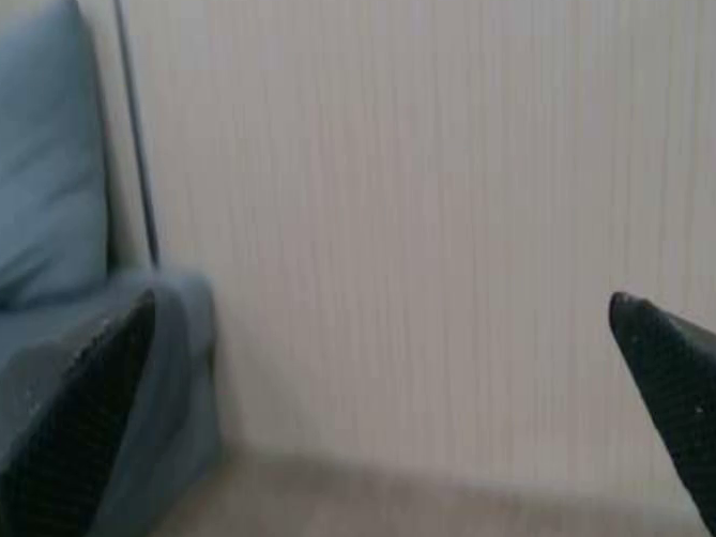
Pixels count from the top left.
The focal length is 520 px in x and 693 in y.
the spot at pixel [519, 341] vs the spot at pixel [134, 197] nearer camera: spot at pixel [519, 341]
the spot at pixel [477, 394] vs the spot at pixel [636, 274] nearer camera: spot at pixel [636, 274]
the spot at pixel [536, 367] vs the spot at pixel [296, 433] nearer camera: spot at pixel [536, 367]
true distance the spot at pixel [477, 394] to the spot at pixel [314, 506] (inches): 12.5
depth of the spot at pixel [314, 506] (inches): 35.9
